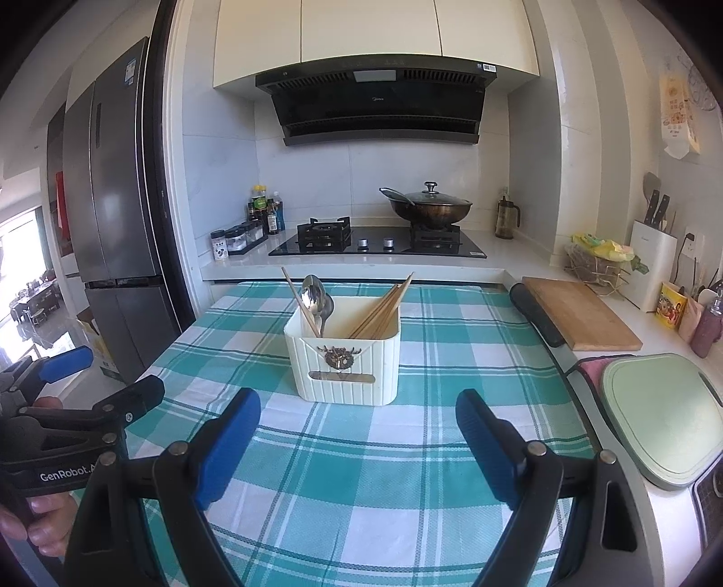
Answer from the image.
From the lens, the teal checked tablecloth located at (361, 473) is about 30.6 centimetres away.
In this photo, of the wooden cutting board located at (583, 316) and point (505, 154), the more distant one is point (505, 154).
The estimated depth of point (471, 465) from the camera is 29.9 centimetres.
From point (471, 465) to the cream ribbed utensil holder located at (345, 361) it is 22.2 centimetres.
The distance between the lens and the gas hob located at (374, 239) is 104.4 centimetres.
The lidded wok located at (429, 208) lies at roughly 85.9 centimetres from the camera.
